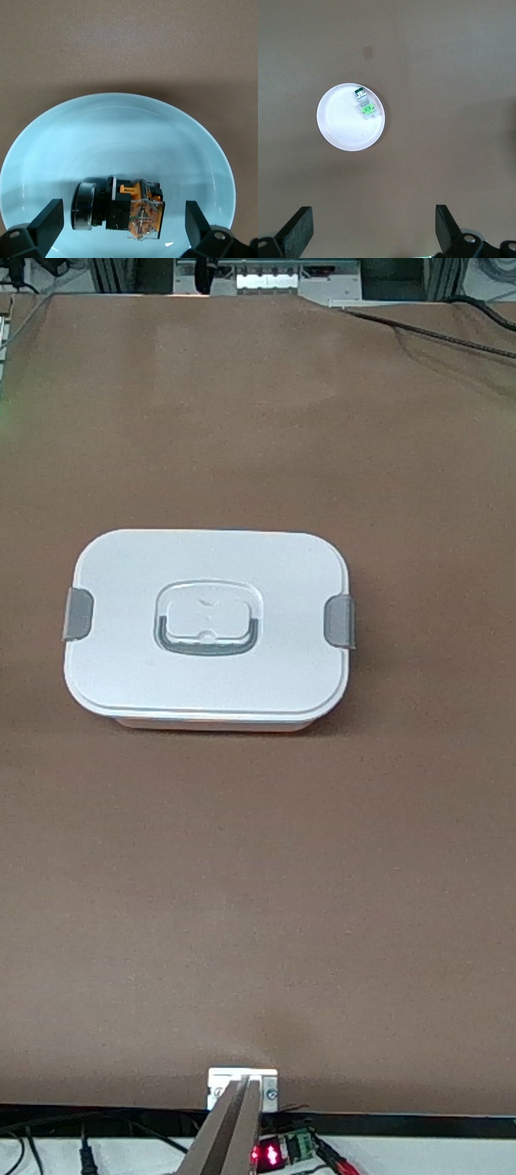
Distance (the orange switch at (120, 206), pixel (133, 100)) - 77mm
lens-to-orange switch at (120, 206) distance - 151mm
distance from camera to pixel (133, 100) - 148mm
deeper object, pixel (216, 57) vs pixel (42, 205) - Pixel (42, 205)
